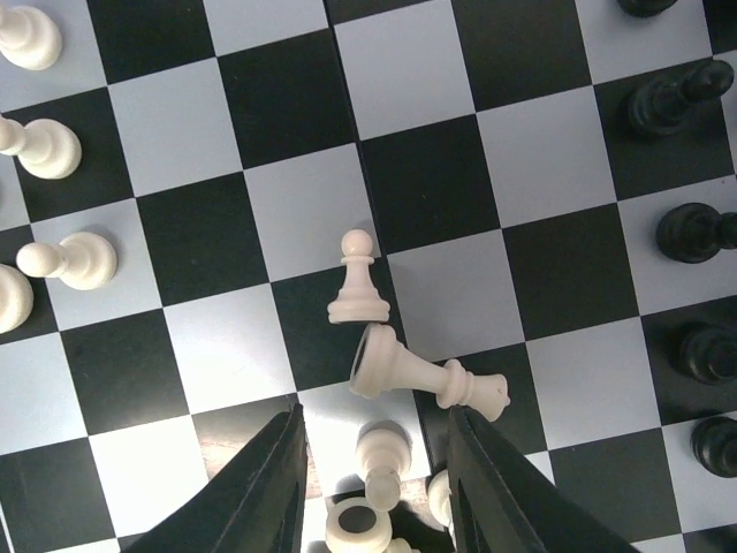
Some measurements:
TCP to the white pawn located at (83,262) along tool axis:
33 millimetres
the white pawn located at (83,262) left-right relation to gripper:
left
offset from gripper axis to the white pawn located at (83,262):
76 millimetres to the left and 25 millimetres up
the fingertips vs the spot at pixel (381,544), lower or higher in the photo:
higher
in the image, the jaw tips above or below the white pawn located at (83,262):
below
